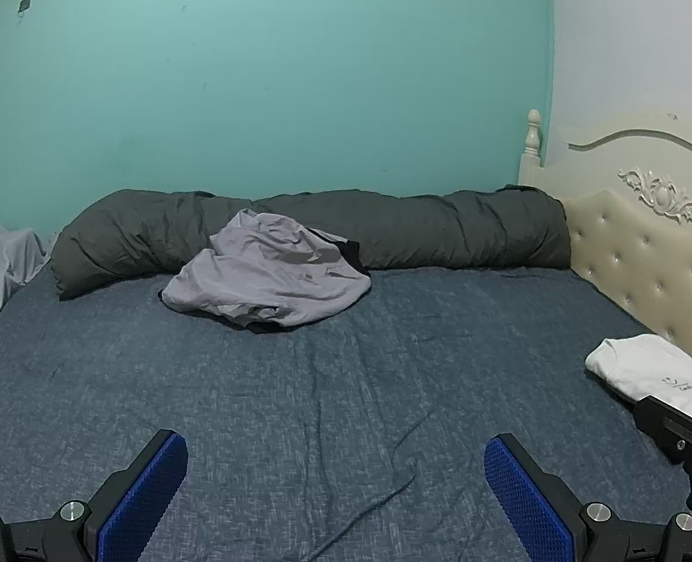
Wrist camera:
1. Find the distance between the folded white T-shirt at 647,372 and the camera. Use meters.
0.552
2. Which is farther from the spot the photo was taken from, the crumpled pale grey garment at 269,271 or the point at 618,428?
crumpled pale grey garment at 269,271
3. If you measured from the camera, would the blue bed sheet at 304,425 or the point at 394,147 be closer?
blue bed sheet at 304,425
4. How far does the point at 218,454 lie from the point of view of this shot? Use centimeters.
48.1
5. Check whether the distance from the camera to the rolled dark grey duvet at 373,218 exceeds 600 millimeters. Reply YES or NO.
YES
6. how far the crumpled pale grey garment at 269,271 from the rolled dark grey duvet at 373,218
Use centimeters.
43.0
